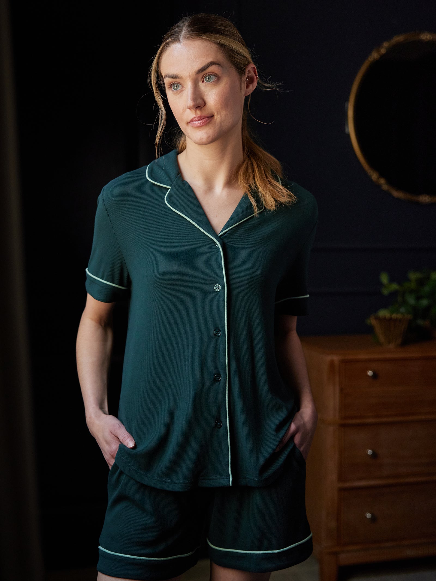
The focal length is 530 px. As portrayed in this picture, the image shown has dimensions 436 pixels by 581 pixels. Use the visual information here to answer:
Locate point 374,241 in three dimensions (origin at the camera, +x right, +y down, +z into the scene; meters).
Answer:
(0.89, -0.28, 3.00)

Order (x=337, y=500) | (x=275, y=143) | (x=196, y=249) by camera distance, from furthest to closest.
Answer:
(x=275, y=143) > (x=337, y=500) > (x=196, y=249)

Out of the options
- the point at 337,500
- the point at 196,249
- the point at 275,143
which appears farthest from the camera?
the point at 275,143

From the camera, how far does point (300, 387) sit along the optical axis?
1.36m

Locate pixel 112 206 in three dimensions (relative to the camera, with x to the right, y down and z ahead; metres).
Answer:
(-0.24, -0.19, 1.18)

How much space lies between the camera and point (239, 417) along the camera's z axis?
1.14m

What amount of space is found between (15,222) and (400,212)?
2.53 metres

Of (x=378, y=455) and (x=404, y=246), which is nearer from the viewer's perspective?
(x=378, y=455)

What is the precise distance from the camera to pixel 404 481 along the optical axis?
7.98ft

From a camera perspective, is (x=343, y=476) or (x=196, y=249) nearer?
(x=196, y=249)

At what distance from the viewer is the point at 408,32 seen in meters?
2.94

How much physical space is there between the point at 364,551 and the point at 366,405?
0.68 meters

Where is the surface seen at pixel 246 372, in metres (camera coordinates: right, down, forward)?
(0.06, 0.18, 1.16)

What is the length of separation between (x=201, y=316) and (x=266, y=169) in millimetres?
439

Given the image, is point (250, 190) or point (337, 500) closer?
point (250, 190)

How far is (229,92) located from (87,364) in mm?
713

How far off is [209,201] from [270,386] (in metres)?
0.45

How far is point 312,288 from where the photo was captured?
2924 millimetres

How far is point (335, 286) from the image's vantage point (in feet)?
9.72

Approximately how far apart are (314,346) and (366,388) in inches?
12.1

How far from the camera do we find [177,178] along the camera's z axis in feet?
4.01

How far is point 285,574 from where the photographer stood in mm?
2512

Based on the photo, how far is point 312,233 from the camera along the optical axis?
134cm
